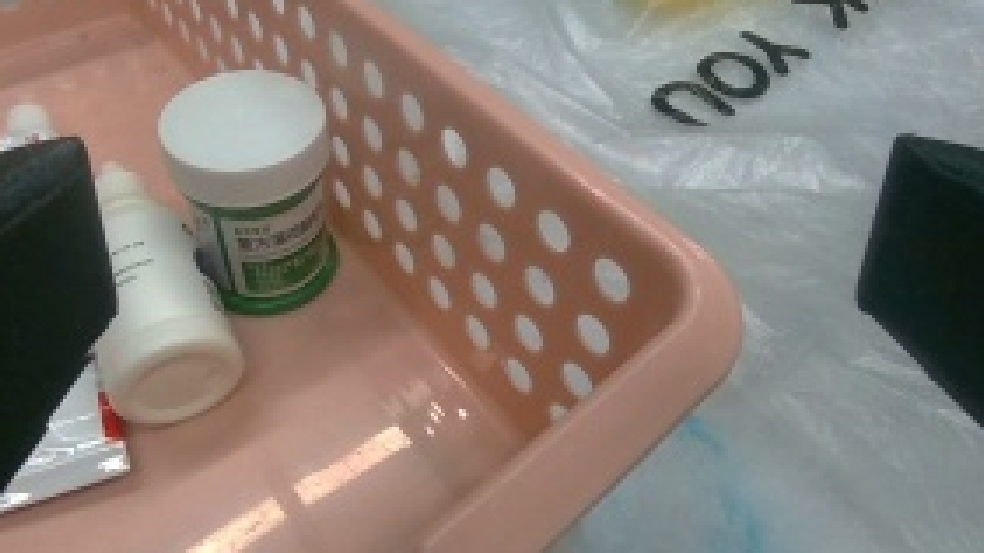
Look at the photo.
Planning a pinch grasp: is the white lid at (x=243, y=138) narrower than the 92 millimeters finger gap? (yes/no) yes
